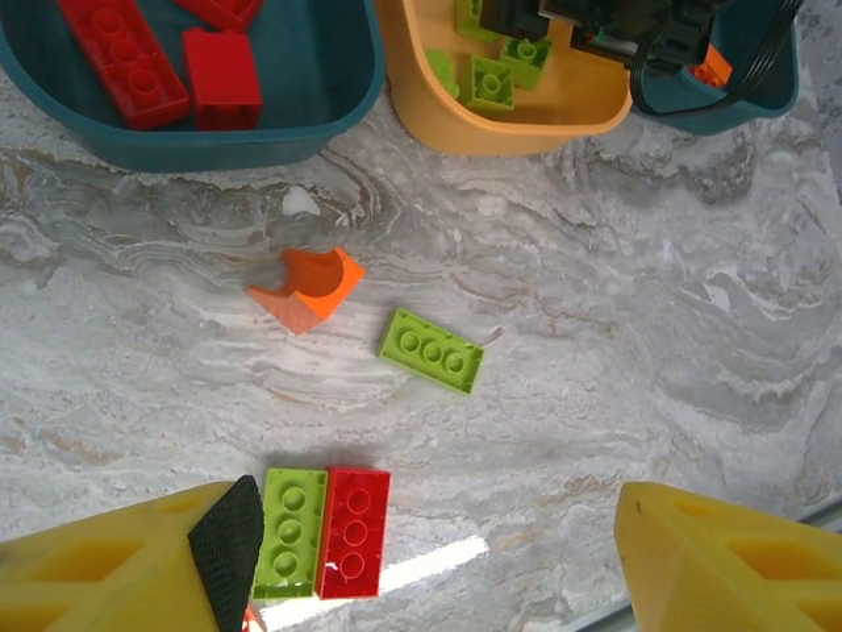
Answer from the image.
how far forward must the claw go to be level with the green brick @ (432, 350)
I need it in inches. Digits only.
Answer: 8.2
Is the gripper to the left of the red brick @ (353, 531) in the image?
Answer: No
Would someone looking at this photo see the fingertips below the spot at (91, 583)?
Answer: No
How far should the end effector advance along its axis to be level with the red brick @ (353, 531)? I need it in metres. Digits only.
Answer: 0.125
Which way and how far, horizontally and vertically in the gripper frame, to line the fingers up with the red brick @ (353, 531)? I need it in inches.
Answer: 1.6 left and 5.7 down
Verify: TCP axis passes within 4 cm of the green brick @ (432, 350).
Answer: No
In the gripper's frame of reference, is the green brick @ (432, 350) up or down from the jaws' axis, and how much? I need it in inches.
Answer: 3.3 down
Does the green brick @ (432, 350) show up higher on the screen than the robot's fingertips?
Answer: Yes
